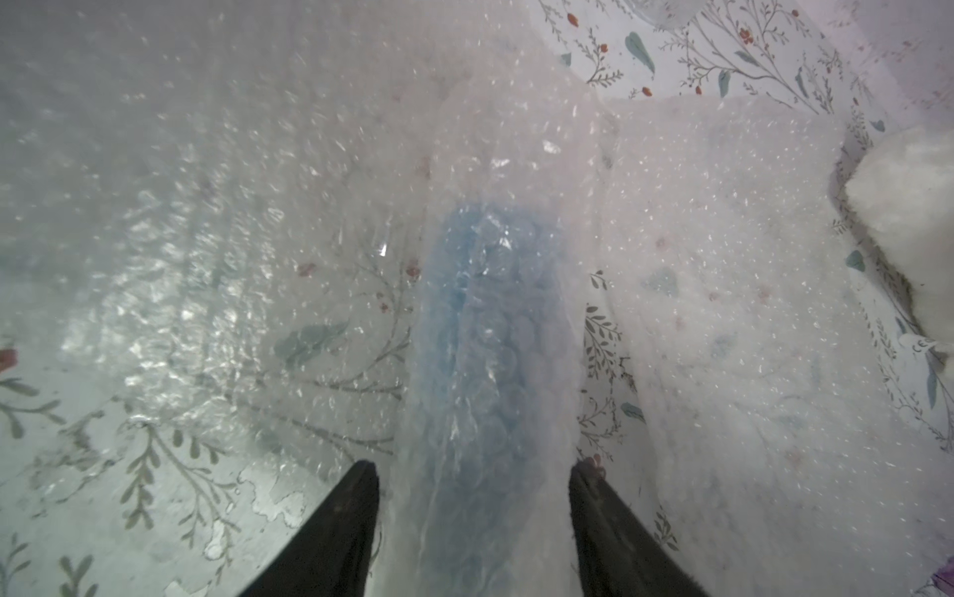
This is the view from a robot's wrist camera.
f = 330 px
Where does the bubble wrap located at 806,496 sit laterally compared with the fingertips in cm? Roughly is fine. Spell it out.
twenty-three centimetres to the right
how about the bubble wrap located at 806,496, up or down from the gripper's centerline in the gripper cam?
down
Work out how far the bubble wrap located at 806,496 is from the camera's viewpoint. I need it in cm. Roughly is fine. Spell it out.
twenty-three centimetres
